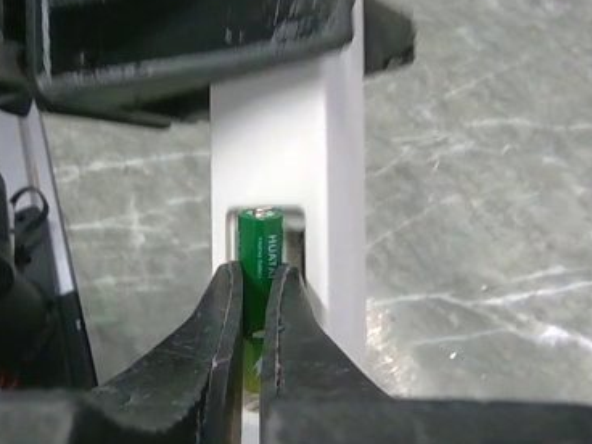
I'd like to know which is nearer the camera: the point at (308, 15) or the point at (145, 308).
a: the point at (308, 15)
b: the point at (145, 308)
a
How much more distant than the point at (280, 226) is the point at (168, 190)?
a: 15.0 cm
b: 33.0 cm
b
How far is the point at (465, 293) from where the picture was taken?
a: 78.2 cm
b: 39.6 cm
b
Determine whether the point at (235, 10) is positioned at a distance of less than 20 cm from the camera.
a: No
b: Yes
b
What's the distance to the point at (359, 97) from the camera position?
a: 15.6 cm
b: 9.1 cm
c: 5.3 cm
a
